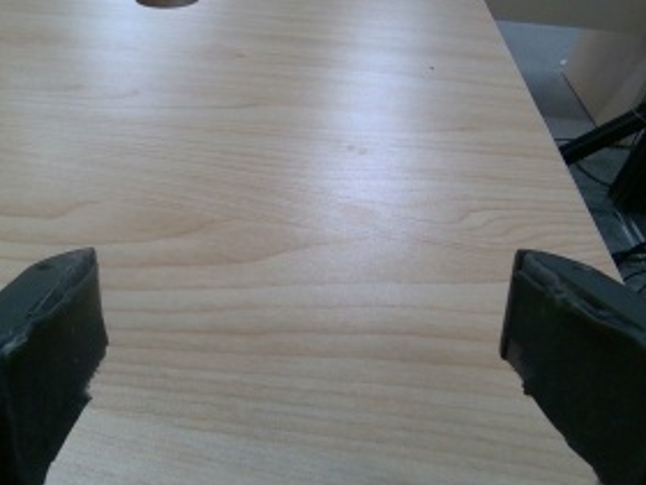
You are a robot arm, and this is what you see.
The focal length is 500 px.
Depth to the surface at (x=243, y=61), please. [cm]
~30.8 cm
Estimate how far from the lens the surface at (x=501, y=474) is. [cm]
~12.8 cm
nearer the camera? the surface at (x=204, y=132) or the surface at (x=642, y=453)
The surface at (x=642, y=453)
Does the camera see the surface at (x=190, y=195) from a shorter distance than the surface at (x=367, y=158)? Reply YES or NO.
YES
